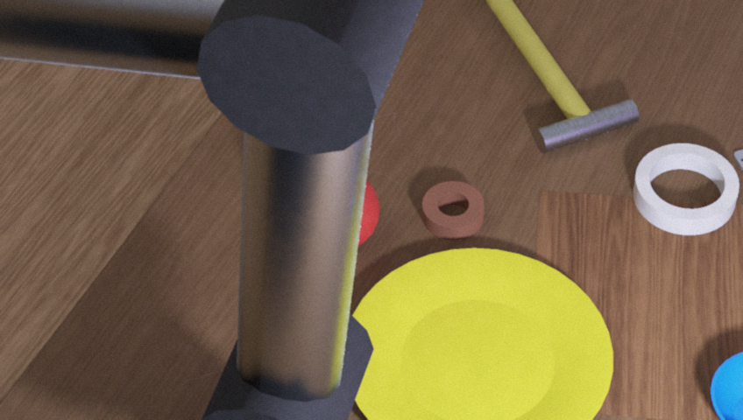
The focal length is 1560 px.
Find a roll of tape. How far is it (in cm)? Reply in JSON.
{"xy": [679, 215], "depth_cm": 154.8}
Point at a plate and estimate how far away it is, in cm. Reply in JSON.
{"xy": [482, 341], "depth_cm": 147.8}
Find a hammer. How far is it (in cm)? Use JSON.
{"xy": [560, 88], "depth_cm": 167.0}
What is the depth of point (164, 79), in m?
2.869
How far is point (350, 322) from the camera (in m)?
1.242
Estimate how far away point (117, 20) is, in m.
0.930
